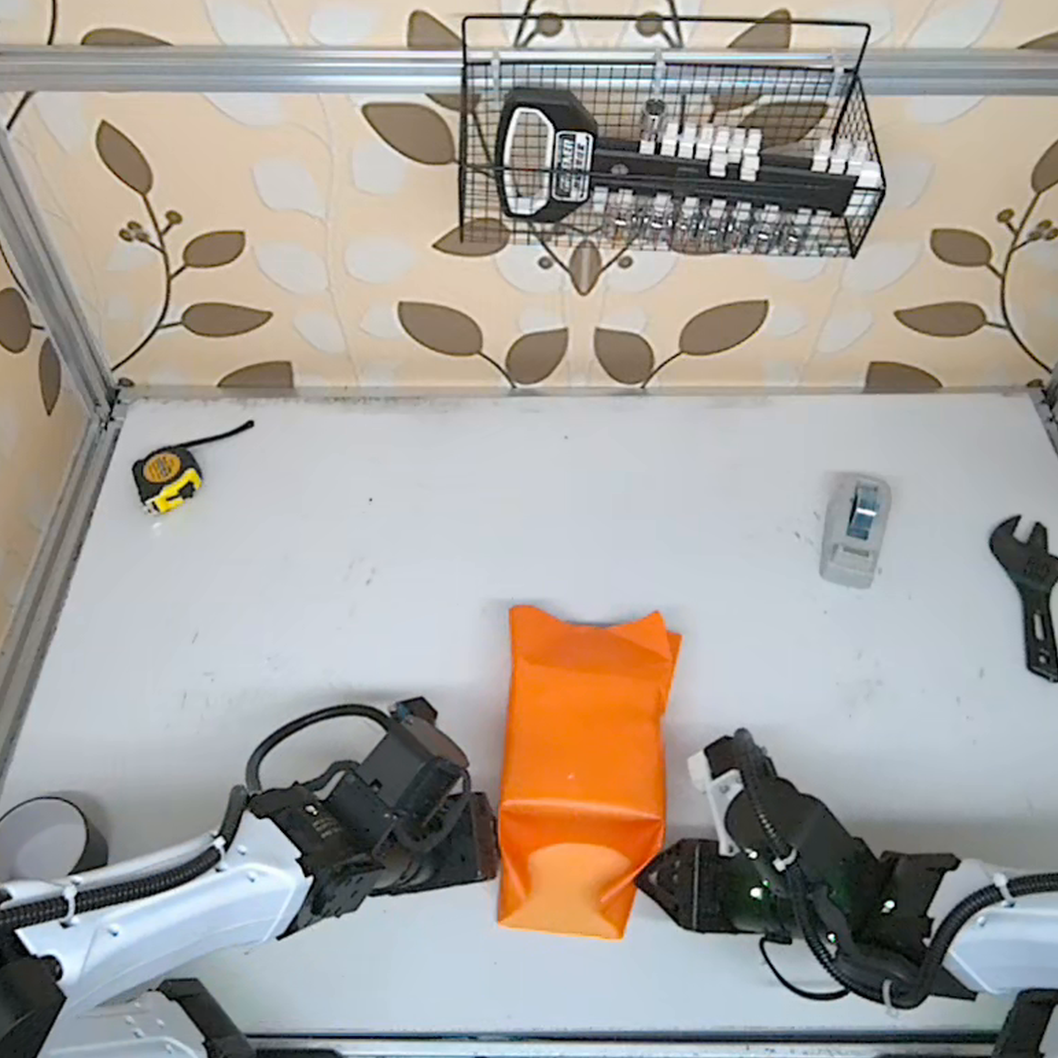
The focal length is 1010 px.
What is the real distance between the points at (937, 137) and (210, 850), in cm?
91.0
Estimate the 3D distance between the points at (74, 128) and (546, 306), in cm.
52.0
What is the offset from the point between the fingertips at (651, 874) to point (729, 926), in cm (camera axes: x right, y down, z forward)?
4.8, 0.5, -9.1
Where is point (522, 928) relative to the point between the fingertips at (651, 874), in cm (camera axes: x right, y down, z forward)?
-11.0, 4.0, -1.3
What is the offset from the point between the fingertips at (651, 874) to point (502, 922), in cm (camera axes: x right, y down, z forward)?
-12.6, 3.2, -2.1
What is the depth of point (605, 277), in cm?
113.7
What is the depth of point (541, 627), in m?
0.955
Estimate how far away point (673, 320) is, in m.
1.186
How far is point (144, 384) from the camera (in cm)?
126.5
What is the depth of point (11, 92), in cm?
97.7
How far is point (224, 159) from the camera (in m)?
1.019
